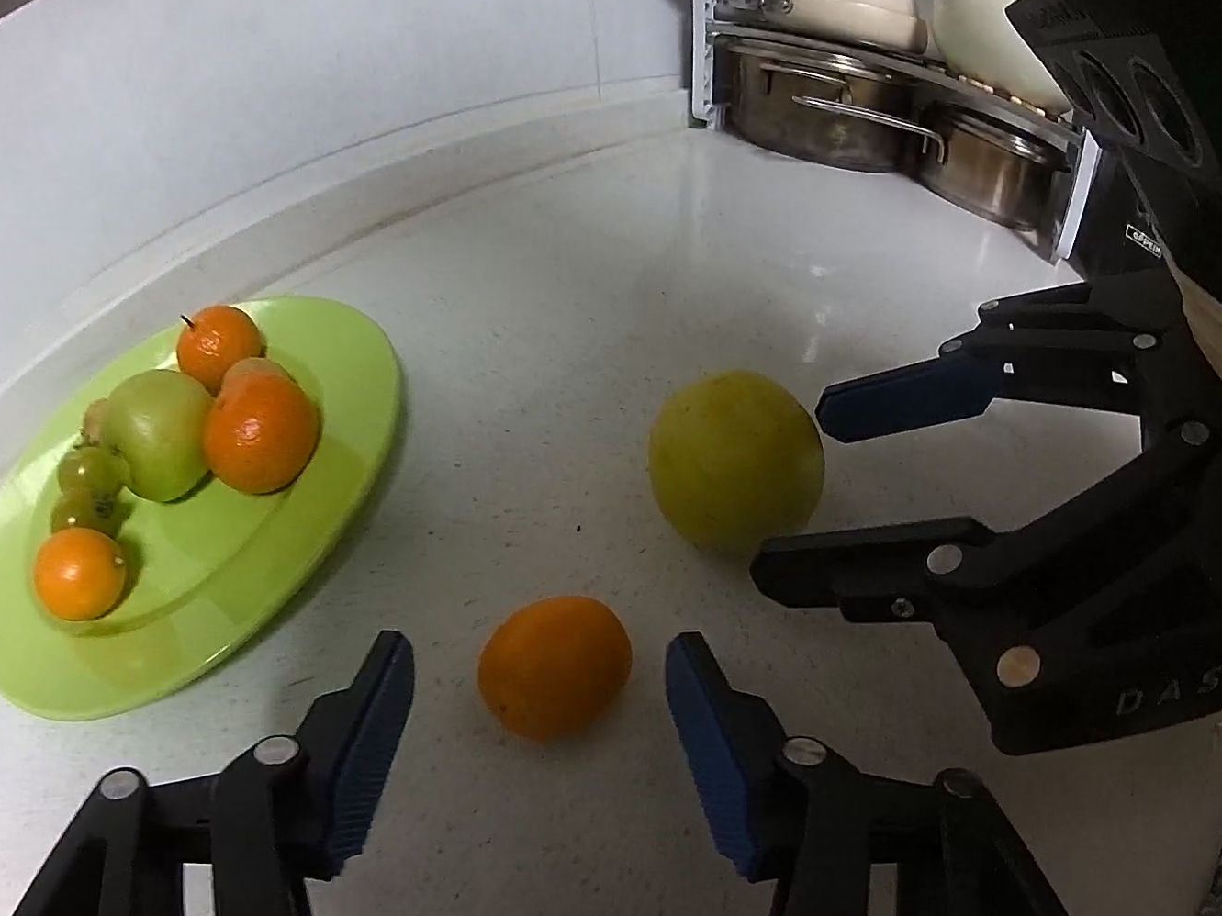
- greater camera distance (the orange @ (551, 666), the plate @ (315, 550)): plate
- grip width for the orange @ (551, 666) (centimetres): 3.5
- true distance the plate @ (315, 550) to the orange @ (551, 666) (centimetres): 7.6
